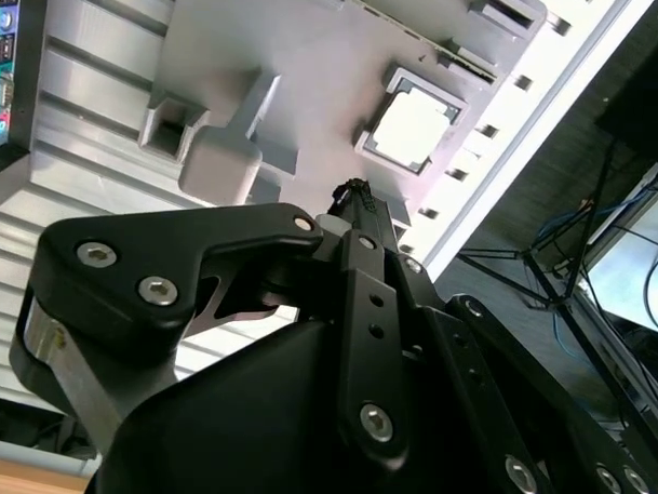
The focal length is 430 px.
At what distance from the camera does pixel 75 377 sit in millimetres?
75

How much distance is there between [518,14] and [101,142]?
0.987 ft

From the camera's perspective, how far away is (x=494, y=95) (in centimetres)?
29.8

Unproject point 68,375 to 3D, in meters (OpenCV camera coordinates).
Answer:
(-0.047, 0.023, 0.077)

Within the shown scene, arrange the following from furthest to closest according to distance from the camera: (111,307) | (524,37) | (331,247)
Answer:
(524,37), (331,247), (111,307)

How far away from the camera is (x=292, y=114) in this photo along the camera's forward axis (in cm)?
30.5

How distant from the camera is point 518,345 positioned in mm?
115

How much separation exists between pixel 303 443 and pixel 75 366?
0.04 metres

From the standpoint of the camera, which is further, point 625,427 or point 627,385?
point 625,427

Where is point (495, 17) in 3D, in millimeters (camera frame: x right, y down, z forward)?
(99, -136, 250)

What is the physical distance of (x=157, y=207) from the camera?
0.35 m

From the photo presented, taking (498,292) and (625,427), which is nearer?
(498,292)

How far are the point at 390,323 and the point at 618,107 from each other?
1.32 meters

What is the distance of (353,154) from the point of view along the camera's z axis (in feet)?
1.06

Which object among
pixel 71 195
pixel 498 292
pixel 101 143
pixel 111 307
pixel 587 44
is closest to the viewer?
pixel 111 307

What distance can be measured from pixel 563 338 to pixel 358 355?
5.970ft

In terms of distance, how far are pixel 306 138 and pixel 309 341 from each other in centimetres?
25.0

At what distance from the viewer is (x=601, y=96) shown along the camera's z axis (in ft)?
3.69

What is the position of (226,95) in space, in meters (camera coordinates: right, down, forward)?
(-0.072, -0.106, 0.298)

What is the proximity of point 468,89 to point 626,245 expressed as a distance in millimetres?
1217

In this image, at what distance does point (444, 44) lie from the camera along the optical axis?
0.919 ft

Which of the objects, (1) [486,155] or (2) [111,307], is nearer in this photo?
(2) [111,307]

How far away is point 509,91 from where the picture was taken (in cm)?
30.3
